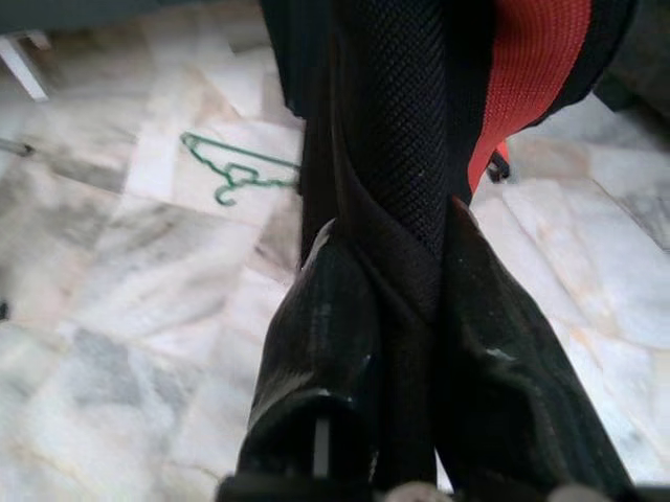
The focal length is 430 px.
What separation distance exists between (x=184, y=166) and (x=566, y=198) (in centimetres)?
91.9

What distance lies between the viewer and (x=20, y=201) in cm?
98.7

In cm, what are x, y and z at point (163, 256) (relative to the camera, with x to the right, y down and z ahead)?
(-36.7, 2.7, 90.3)

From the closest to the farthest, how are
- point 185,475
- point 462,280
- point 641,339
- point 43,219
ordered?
point 462,280 < point 185,475 < point 641,339 < point 43,219

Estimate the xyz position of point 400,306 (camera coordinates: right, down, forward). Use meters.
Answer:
(0.010, 0.009, 0.062)

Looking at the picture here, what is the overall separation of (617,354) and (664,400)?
0.102 m

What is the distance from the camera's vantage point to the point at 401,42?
0.060 metres

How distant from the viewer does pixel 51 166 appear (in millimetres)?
1047

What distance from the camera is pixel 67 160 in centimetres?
105.8

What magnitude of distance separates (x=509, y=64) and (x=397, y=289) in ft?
0.175

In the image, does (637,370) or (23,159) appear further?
(23,159)

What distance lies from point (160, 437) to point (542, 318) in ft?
2.648

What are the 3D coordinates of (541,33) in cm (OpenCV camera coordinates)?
(3.7, -3.8, 7.5)

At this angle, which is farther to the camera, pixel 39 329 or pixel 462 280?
pixel 39 329

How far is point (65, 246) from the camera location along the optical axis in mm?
918

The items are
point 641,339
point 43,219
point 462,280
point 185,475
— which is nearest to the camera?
point 462,280

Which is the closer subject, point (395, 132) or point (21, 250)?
point (395, 132)

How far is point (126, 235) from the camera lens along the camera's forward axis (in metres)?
0.933

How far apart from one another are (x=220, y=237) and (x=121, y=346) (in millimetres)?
290

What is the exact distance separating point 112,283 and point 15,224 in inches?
11.94

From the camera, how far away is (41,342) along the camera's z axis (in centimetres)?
80.9

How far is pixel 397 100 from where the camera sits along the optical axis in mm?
62

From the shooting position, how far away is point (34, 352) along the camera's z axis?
800 millimetres
